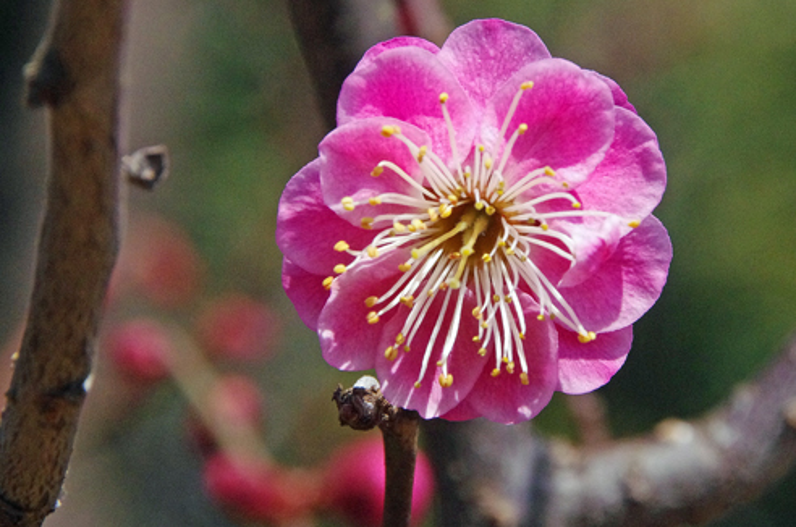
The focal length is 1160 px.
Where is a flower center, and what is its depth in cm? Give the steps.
Location: (469, 251)
Endpoints: (447, 96), (492, 374)
Size in pixels = √((492 − 447)² + (374 − 96)²) = 282 px
Physical size ≈ 2.0 cm
Distance from the camera = focal length × physical size ÷ size in pixels = 1160 × 2.0 ÷ 282 = 8.2 cm
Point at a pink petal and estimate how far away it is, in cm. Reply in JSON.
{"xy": [410, 97], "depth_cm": 7.7}
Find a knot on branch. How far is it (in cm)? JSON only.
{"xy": [363, 404], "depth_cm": 6.7}
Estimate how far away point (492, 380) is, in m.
0.079
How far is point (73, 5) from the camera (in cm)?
5.8
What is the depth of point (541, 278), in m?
0.079
